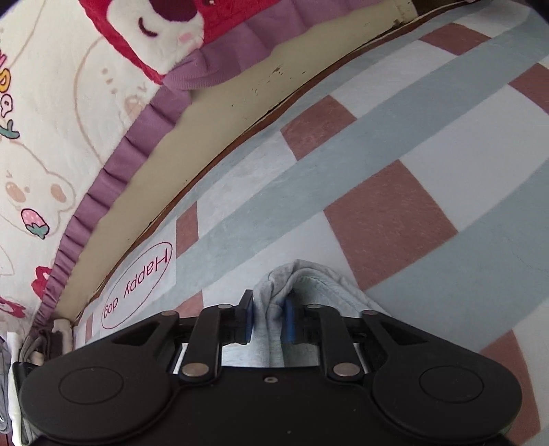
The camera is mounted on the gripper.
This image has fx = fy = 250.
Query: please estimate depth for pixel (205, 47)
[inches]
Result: 6.8
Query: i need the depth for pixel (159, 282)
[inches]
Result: 11.9
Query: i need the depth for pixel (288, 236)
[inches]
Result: 7.8
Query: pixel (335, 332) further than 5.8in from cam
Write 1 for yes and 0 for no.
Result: 0
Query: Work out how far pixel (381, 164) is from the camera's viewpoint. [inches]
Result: 6.6
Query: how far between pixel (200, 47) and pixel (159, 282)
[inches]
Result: 10.5
